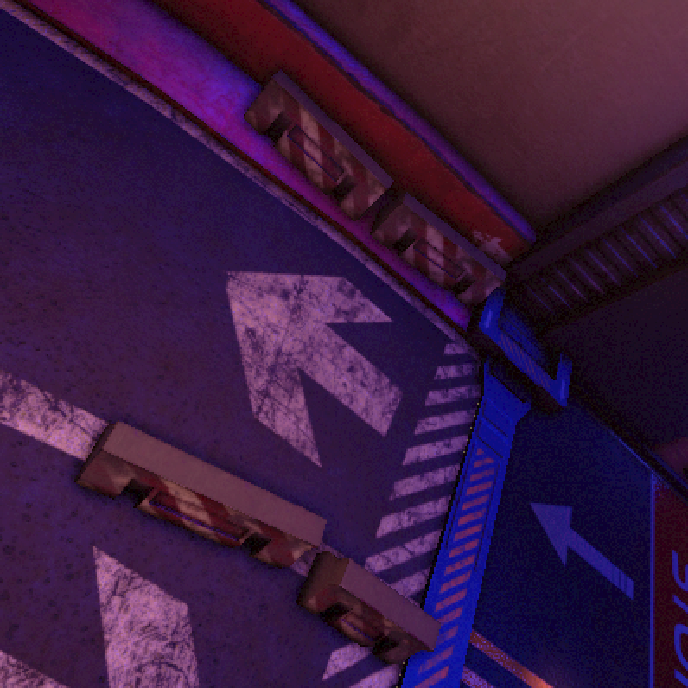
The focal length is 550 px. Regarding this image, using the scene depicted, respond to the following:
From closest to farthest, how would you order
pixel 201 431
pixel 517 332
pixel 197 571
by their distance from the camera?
pixel 197 571, pixel 201 431, pixel 517 332

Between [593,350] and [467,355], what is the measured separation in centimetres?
286

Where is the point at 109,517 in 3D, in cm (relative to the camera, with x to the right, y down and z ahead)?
(-237, 176, 589)

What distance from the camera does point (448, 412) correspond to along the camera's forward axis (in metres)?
9.27

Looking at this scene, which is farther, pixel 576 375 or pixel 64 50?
pixel 576 375

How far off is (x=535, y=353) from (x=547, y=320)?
2.62 feet

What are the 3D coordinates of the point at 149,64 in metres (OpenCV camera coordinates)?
(-2.88, -4.19, 8.26)

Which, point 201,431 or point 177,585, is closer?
point 177,585

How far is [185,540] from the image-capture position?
6214mm

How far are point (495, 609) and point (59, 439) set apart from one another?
638 cm

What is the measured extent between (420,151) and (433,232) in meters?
1.51

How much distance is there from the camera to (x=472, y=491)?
28.8 feet

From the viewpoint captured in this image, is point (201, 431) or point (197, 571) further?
point (201, 431)

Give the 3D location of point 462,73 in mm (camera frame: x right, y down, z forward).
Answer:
(1990, -4513, 8903)

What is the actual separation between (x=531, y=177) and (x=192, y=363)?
6844 mm

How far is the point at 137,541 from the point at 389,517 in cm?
336

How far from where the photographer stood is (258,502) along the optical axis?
595 cm

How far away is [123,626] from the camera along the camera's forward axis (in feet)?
18.4

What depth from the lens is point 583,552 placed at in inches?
388

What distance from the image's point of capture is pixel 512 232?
10.1 meters

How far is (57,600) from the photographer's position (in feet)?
17.7

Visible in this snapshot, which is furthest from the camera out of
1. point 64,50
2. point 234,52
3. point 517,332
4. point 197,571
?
point 517,332

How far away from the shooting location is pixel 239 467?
686 centimetres
